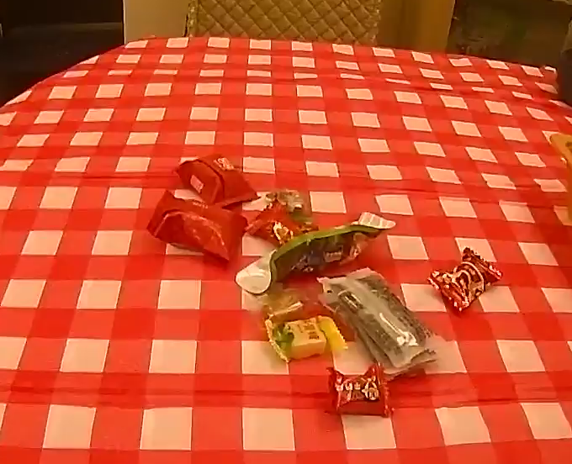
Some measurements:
the spot at pixel (160, 350)/the bench near (205, 451) farther from lens	The spot at pixel (160, 350).
sensor-to-spot at pixel (491, 383) distance	35.9 cm.
larger camera distance the spot at pixel (43, 218) or the spot at pixel (16, 17)	The spot at pixel (16, 17).
estimated depth of the spot at pixel (402, 172)	55.6 cm.
